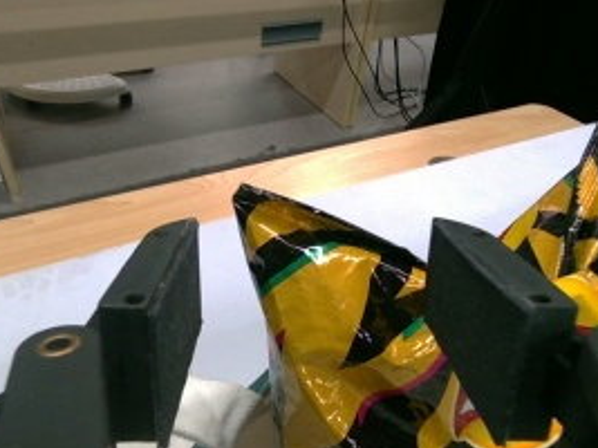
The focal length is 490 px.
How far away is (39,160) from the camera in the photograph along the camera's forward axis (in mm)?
1497

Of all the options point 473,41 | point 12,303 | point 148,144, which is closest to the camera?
point 12,303

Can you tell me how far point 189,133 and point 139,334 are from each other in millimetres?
1721

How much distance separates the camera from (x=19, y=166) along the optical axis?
57.42 inches

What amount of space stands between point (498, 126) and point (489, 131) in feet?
0.074

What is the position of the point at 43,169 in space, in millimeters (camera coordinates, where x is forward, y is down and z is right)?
(1465, -172, -799)

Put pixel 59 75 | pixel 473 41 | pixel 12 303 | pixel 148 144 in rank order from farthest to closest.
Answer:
pixel 148 144
pixel 473 41
pixel 59 75
pixel 12 303

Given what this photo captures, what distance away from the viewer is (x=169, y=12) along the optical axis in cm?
129.3

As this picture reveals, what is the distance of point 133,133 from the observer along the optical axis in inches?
66.10

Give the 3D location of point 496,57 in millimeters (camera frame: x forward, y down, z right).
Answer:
(1481, -494, 580)

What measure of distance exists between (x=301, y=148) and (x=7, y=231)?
1362 millimetres

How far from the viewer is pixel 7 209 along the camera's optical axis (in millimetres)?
1296

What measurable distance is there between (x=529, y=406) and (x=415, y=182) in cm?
41.8

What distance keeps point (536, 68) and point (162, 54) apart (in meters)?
1.110

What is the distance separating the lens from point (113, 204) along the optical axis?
43.6 centimetres

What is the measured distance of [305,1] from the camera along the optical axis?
1.473 metres

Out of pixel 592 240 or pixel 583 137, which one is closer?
pixel 592 240

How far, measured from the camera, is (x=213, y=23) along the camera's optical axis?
137.4cm

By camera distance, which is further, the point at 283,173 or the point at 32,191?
the point at 32,191

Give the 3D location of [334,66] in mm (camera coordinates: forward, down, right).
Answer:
(1802, -580, 128)

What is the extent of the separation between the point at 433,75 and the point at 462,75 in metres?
0.092

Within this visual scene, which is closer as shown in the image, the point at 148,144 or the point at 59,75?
the point at 59,75

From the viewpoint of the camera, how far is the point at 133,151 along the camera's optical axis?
158.8 cm
